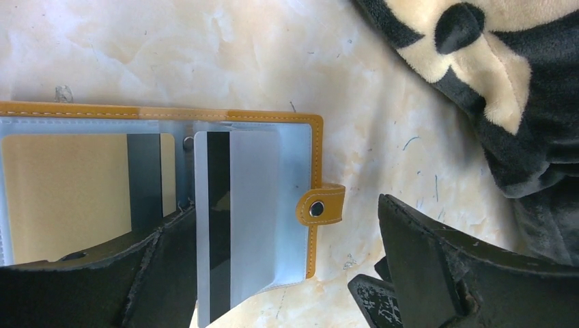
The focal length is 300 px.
The blanket located at (491, 49): left or right of the hand? right
How far ahead of your fingertips is the card holder located at (153, 132), counting only the way the gripper faces, in millimetres? Roughly is fine. 12 millimetres
How far are you from the shiny metal snap located at (316, 208)? Measure from the fingertips. [millimetres] Roughly is fine. 17 millimetres
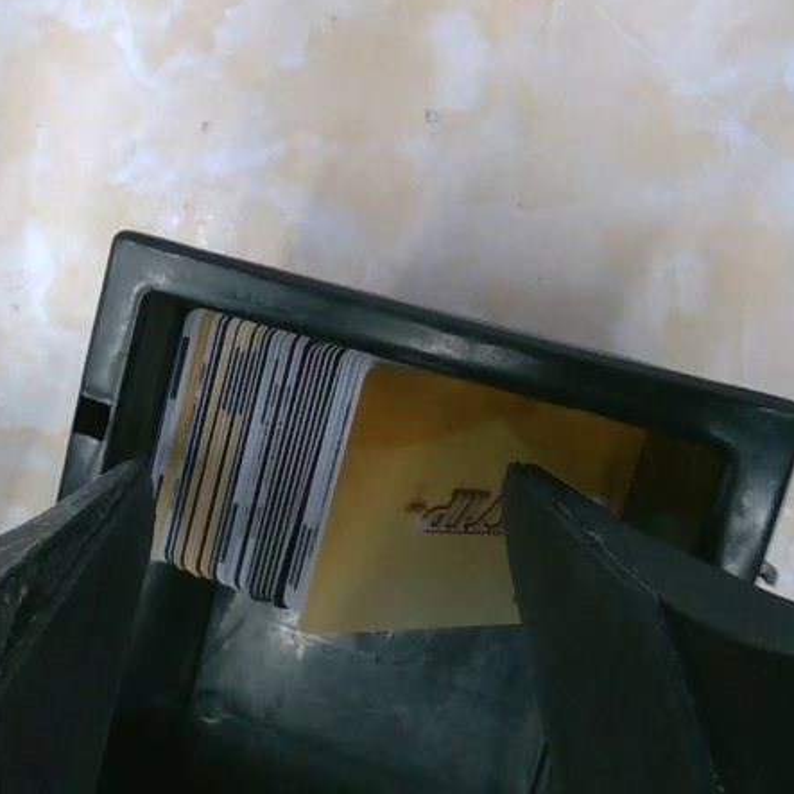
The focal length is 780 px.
The gold card located at (411, 569): left or right of the hand? right
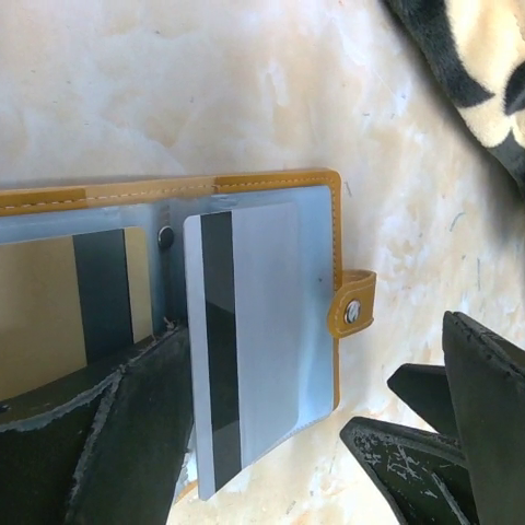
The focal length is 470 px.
The card holder located at (20, 234): left or right of the hand? left
